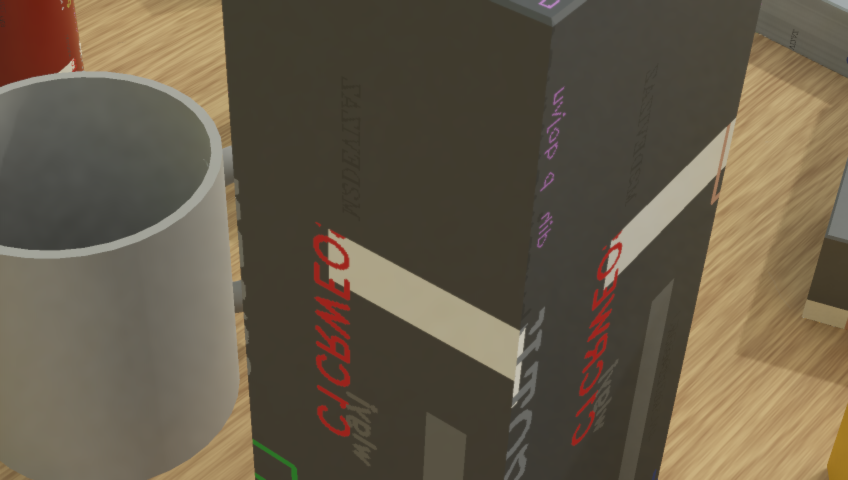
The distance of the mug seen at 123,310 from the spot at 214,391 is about 0.06m.
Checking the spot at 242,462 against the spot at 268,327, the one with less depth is the spot at 268,327.
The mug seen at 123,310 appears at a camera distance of 0.37m.
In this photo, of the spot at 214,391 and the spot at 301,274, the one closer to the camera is the spot at 301,274.
